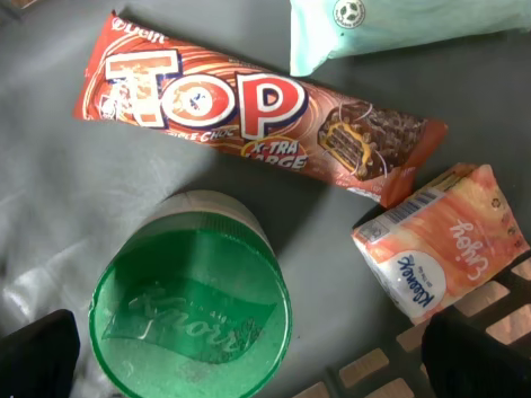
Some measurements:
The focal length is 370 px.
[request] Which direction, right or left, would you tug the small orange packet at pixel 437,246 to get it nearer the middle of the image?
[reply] left
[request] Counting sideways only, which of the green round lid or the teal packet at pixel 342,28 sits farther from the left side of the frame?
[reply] the teal packet
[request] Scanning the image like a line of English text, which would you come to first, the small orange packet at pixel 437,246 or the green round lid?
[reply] the green round lid
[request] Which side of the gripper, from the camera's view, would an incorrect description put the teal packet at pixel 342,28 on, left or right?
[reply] left
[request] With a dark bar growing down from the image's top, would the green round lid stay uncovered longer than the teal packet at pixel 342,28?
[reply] yes
